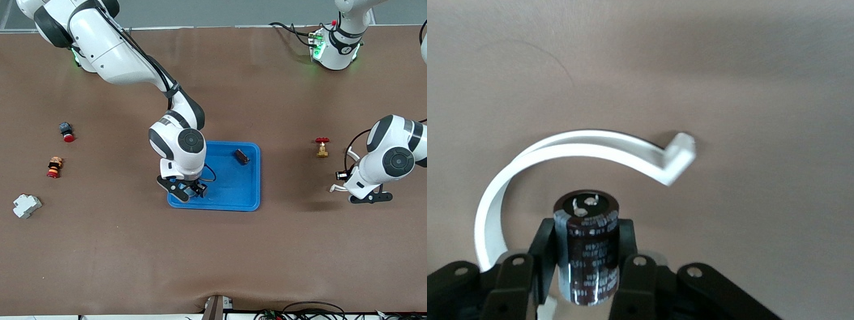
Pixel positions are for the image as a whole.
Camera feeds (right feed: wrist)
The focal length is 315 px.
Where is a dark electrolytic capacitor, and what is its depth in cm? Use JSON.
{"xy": [586, 243], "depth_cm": 13.1}
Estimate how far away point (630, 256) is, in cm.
12.1
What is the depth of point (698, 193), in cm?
20.5
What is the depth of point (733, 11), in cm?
16.8
